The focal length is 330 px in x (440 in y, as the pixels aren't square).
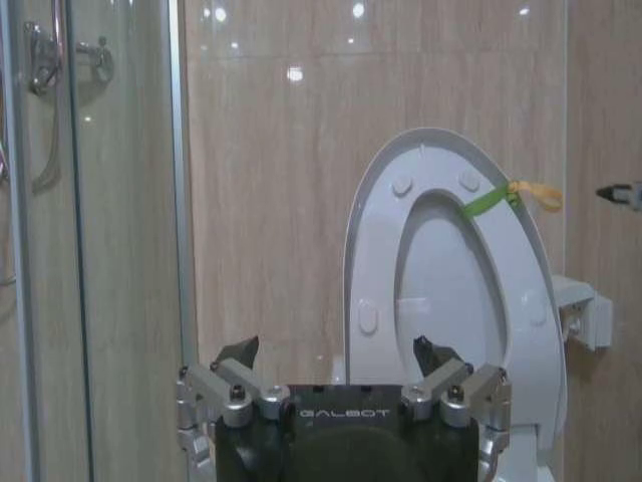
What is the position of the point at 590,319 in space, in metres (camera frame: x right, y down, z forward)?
(0.684, 0.140, 0.820)

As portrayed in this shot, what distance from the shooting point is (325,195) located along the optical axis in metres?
0.94

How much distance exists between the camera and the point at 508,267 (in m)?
0.60

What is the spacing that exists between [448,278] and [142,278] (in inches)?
27.10

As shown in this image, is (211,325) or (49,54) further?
(211,325)

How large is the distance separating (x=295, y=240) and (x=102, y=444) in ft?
1.81

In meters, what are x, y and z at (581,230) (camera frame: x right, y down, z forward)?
(0.720, -0.032, 0.893)

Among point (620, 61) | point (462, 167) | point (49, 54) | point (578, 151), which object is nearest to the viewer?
point (49, 54)

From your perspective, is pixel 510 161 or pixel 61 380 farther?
pixel 510 161

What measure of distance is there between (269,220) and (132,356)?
0.42 metres

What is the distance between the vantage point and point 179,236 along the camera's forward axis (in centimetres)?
91.9

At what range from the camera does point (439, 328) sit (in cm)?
65.5

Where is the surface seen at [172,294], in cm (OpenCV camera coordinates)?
(-40.6, 9.9, 88.8)

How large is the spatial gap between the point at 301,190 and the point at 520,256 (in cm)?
56.3

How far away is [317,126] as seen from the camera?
0.94m

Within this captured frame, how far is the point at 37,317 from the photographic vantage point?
0.50 m

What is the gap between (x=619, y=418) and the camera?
0.79 metres

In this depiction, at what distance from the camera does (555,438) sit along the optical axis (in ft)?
1.93

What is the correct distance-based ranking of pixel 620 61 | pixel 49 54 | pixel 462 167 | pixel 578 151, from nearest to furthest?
1. pixel 49 54
2. pixel 462 167
3. pixel 620 61
4. pixel 578 151

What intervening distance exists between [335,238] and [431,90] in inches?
16.55

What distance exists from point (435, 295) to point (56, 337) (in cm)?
67.3

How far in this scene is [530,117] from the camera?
0.93m
